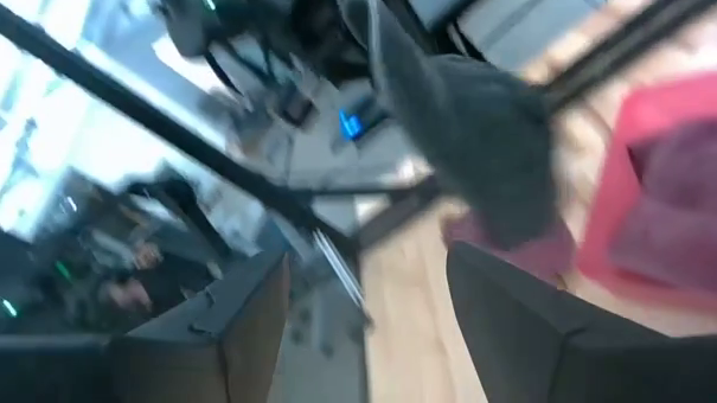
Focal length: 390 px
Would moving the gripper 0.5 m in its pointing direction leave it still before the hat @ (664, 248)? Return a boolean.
False
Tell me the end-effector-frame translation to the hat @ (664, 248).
Go 29.1 cm right, 11.4 cm down and 21.2 cm forward.
